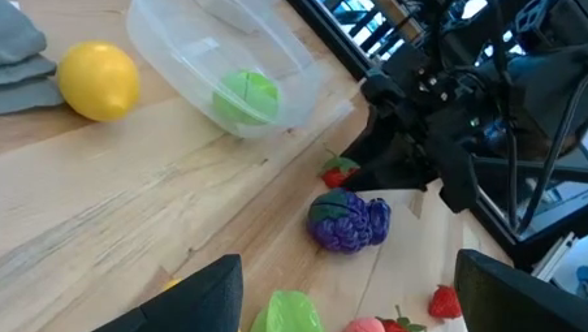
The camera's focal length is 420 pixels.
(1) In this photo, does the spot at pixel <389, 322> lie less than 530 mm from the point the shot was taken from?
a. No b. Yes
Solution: b
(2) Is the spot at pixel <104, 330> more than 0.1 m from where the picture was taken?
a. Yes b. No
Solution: b
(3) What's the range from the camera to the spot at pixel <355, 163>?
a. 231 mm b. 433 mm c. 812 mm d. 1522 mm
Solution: b
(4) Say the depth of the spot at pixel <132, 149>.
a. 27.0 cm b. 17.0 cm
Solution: a
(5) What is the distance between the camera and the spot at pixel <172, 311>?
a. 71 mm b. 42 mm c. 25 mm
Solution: a
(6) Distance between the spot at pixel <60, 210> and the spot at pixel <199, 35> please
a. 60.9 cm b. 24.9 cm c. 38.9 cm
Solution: b
